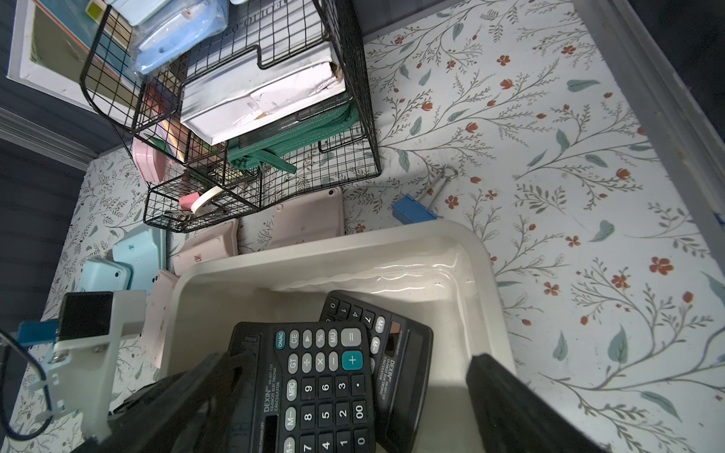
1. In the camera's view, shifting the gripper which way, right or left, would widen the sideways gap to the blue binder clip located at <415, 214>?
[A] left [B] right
[A] left
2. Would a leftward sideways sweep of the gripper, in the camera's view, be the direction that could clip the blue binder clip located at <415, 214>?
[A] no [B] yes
[A] no
